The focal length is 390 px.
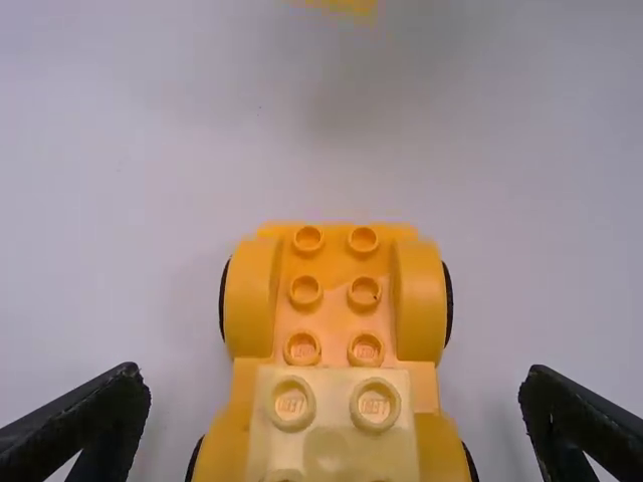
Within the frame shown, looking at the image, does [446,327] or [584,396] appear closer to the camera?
[584,396]

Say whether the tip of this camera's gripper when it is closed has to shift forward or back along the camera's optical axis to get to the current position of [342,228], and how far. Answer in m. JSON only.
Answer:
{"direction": "forward", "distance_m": 0.024}

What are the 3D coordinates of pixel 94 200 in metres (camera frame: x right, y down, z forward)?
(-0.092, -0.017, 0.152)

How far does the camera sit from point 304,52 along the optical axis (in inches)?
7.91

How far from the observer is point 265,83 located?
0.618 ft

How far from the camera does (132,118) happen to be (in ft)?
0.577

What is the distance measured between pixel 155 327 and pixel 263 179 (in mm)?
68

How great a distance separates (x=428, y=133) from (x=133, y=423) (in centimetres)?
14.9

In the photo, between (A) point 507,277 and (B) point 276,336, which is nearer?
(B) point 276,336

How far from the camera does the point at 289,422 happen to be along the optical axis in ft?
0.243

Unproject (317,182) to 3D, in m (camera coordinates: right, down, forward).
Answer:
(-0.005, -0.025, 0.156)

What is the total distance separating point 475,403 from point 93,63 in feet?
0.755

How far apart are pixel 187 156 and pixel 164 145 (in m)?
0.013

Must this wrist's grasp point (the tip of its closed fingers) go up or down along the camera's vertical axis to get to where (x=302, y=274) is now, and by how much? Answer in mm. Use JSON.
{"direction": "up", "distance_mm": 26}

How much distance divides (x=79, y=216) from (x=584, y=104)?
222mm

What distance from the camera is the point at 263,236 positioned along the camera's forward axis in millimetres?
115

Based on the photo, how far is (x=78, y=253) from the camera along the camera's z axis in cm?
14.0

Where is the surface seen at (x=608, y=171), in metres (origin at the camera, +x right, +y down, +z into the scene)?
(0.114, -0.030, 0.159)

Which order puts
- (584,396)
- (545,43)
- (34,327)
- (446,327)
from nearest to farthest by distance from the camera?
1. (584,396)
2. (446,327)
3. (34,327)
4. (545,43)

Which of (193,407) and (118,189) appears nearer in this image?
(193,407)

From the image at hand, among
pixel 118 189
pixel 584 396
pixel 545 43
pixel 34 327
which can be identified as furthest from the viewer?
pixel 545 43

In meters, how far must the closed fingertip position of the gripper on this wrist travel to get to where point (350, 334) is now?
0.014

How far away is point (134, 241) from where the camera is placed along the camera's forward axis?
142 mm

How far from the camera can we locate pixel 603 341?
12.2 centimetres

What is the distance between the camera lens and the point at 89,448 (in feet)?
0.267

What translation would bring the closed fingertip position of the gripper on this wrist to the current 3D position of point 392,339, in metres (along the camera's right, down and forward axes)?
(0.015, -0.010, 0.006)

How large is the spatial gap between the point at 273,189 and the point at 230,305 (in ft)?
0.223
